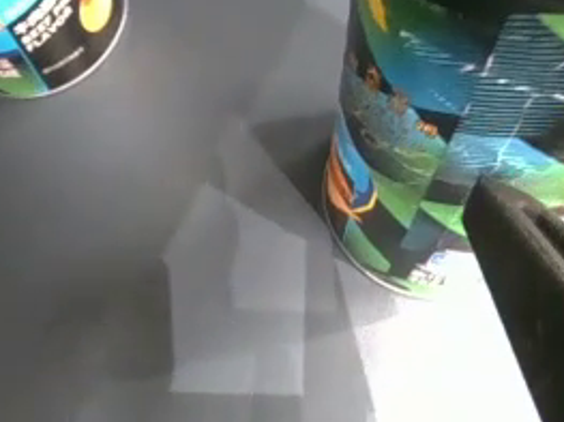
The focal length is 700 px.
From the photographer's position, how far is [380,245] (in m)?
0.184

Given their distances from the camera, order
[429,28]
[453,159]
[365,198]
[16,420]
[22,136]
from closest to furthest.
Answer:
1. [429,28]
2. [453,159]
3. [365,198]
4. [16,420]
5. [22,136]

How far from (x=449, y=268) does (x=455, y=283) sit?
1.4 cm

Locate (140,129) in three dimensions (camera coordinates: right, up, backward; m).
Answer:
(-0.047, 0.027, -0.228)

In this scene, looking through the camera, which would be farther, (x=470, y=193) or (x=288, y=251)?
(x=288, y=251)

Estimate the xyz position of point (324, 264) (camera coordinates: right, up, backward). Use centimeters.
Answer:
(1.2, -1.6, -21.3)

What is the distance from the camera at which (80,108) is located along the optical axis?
0.756 ft

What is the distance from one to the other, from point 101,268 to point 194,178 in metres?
0.041

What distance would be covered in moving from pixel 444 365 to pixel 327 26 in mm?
114

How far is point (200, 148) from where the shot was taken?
0.740 feet

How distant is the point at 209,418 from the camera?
0.650 ft

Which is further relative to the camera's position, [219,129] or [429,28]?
[219,129]

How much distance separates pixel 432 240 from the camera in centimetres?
16.7

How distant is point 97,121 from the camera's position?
0.229 metres

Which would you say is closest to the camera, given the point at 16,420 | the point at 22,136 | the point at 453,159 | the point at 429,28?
the point at 429,28

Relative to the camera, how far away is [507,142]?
0.123 metres

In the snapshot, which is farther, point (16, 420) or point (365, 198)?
point (16, 420)

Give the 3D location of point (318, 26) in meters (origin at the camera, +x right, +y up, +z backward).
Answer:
(0.011, 0.061, -0.242)

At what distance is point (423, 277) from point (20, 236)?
0.401 feet

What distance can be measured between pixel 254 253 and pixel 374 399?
0.053 meters

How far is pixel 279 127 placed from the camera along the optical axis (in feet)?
0.749

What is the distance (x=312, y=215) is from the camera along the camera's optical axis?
219mm
